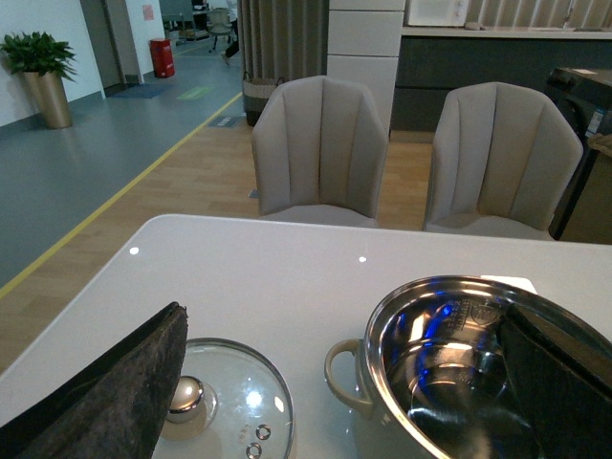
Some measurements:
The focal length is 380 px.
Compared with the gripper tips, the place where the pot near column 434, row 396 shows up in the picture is lower.
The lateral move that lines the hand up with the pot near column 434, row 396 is 0.136 meters right.
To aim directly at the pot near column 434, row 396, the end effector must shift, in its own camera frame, down.
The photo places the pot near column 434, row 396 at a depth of 0.422 meters.
